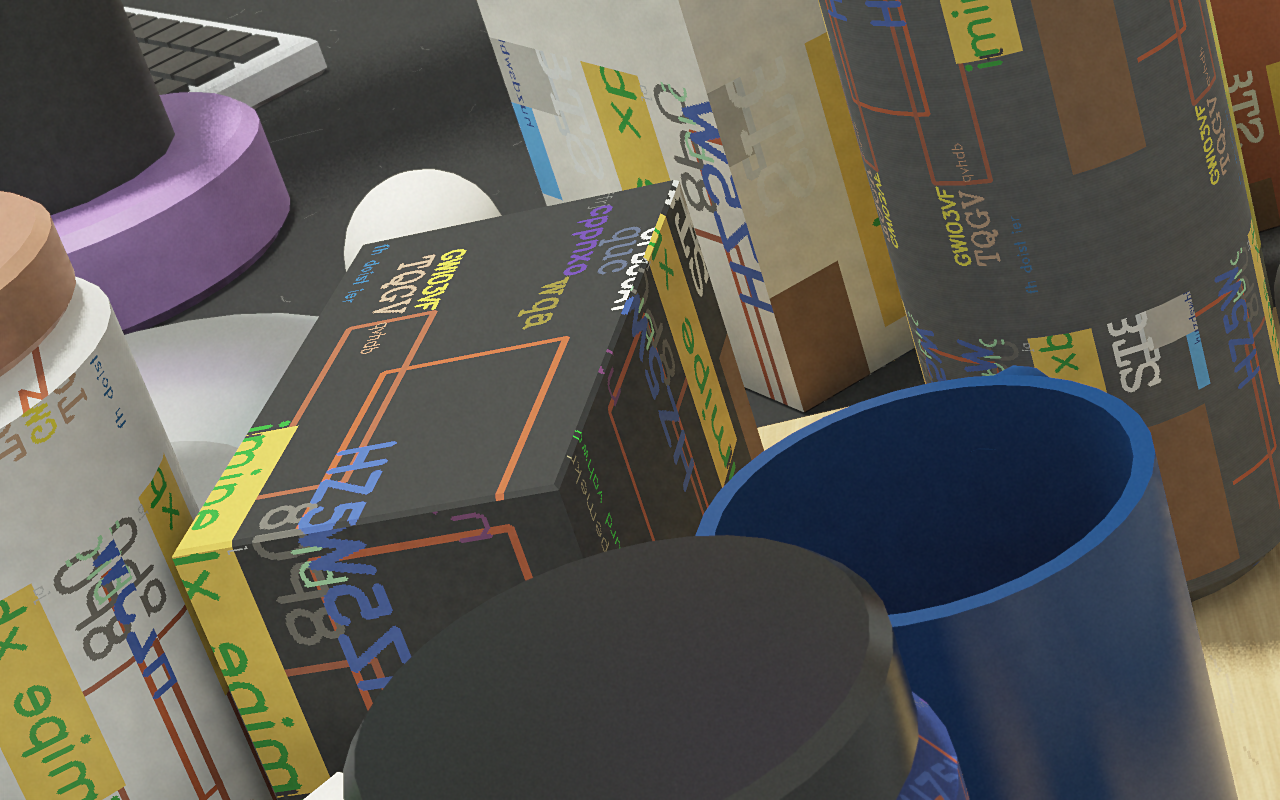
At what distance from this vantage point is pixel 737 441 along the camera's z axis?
526 mm

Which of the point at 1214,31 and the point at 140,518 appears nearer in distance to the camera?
the point at 140,518

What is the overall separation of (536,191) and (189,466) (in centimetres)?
15.7

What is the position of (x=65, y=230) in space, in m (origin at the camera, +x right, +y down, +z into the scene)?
(-0.162, -0.048, 0.729)

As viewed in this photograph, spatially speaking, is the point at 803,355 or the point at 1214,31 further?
the point at 803,355

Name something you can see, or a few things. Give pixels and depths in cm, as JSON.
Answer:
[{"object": "box", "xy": [460, 452], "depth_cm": 43.7}]

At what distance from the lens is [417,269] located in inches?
20.33

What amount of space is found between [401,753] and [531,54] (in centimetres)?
35.0

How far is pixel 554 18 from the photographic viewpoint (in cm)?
58.6

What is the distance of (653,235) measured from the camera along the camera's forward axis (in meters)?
0.50

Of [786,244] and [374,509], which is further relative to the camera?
[786,244]

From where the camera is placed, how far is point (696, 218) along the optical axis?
57.3cm

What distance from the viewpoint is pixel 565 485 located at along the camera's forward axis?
419 mm

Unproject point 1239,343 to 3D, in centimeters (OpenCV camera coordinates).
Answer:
(10.3, -1.0, 44.5)

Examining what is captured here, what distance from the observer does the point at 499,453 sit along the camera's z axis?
1.417 ft

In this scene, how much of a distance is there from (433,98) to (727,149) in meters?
0.32

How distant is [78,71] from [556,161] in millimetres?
184

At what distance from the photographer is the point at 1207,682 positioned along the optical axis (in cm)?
37.2
